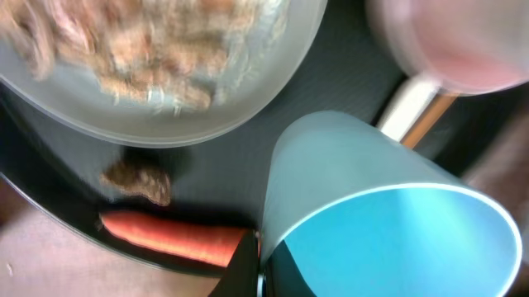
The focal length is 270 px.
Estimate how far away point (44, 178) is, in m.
0.181
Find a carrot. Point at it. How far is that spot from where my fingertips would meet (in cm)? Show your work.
Where the fingertips would meet: pixel (262, 243), depth ≈ 9.5 cm
Carrot: pixel (204, 243), depth ≈ 21.1 cm
Ahead = object depth − fingertip depth = 21.1 − 9.5 = 11.6 cm
Right of the fingertips ≈ -4.7 cm
Down from the fingertips ≈ 4.1 cm
Straight-line distance = √(ahead² + right² + down²) = √(11.6² + (-4.7)² + 4.1²) = 13.2 cm
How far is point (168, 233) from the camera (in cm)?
20.8
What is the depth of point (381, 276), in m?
0.111
